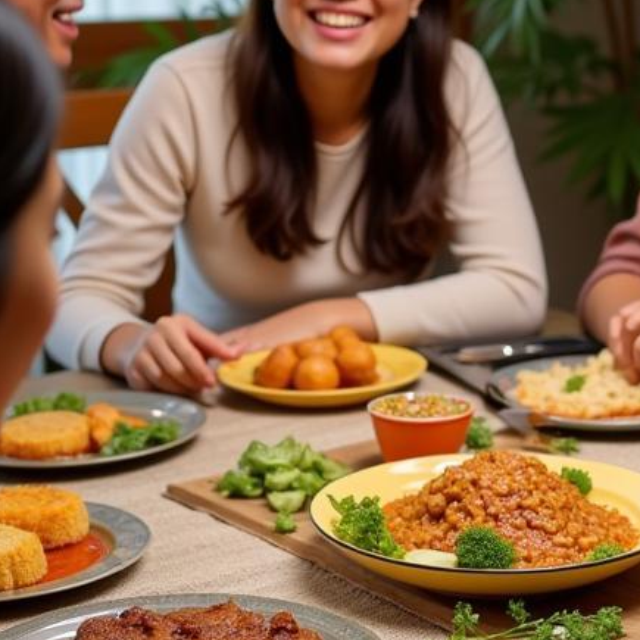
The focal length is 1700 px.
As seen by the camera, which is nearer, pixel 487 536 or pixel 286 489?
pixel 487 536

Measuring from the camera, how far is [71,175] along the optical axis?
4101mm

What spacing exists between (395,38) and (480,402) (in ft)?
2.62

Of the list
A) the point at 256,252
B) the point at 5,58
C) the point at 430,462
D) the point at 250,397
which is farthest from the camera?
the point at 256,252

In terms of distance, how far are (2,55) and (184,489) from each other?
3.95 ft

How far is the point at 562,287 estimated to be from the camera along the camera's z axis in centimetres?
484

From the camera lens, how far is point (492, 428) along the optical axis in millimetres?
2170

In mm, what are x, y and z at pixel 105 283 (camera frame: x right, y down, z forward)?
(-342, -59, 2771)

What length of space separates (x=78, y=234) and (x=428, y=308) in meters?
0.60

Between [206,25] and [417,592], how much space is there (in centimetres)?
264

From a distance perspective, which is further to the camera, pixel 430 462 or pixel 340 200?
pixel 340 200

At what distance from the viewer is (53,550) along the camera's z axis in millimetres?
1765

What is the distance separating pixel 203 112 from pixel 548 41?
1.47 m

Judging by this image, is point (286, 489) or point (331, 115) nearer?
point (286, 489)

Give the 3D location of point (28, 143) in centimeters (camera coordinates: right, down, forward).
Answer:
(-14, -8, 83)

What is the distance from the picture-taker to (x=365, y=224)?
2911mm

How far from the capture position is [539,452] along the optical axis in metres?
2.03

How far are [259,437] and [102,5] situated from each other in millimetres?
2129

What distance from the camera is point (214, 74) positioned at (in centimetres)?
289

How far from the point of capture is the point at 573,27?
4682 millimetres

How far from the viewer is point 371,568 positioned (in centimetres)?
159

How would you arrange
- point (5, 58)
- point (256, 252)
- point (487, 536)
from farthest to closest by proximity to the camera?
point (256, 252), point (487, 536), point (5, 58)

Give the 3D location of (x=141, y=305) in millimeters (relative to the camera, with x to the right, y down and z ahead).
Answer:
(-288, -24, 2812)
